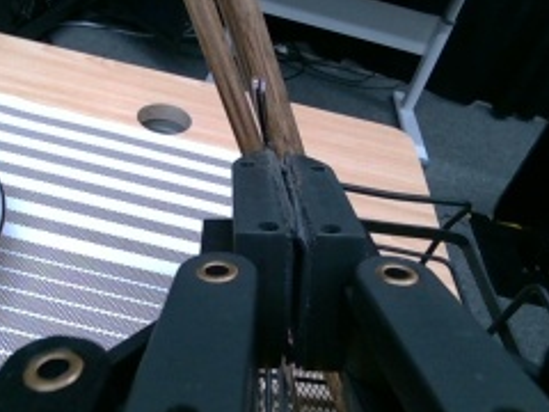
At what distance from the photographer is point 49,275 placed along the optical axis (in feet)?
0.966

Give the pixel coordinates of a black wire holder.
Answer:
(442,236)

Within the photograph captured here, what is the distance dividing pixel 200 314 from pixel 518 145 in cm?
217.7

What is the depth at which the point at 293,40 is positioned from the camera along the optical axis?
7.103 ft

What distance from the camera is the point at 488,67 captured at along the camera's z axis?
2.064 meters

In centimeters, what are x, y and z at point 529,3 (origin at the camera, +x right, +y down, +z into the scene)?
(95.5, -76.3, 189.5)

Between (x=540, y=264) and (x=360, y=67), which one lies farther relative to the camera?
(x=360, y=67)

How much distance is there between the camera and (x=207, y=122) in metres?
0.460

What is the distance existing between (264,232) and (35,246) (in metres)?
0.273

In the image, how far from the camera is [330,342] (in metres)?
0.085

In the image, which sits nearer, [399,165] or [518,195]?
[399,165]

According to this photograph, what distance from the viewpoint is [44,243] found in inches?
12.24

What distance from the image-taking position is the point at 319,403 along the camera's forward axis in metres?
0.269

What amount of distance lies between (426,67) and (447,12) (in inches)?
7.78

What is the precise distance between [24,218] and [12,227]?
0.033 ft

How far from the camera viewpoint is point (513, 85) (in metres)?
2.078

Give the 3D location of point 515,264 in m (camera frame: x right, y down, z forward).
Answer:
(0.632, 0.152, 1.368)

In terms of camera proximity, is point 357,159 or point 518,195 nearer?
point 357,159
